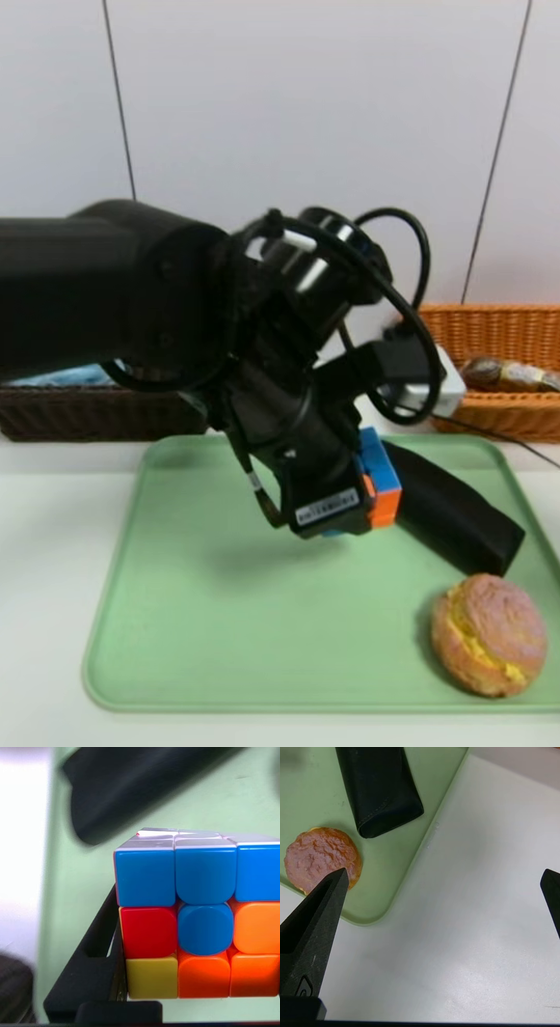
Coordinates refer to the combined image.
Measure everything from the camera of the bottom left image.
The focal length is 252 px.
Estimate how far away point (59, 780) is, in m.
0.216
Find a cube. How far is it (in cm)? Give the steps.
Position in the image: (204, 914)
Opposite edges: (178, 929), (232, 929)
Apparent size = 232 − 178 = 54 px
Actual size ≈ 1.9 cm
Distance from the camera = focal length × actual size / apparent size = 252 × 1.9 / 54 = 8.9 cm
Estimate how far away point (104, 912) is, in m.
0.103
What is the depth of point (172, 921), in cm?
8.9
